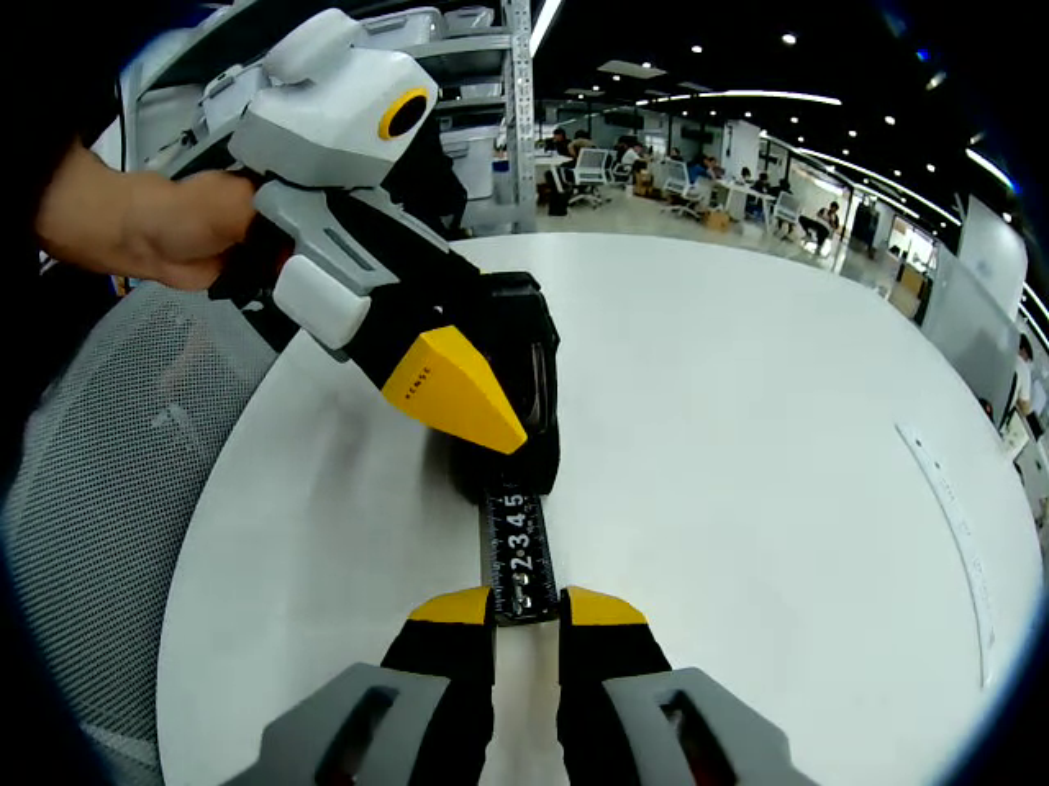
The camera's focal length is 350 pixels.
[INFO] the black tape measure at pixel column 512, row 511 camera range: 14 cm
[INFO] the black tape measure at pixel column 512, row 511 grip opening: 2 cm
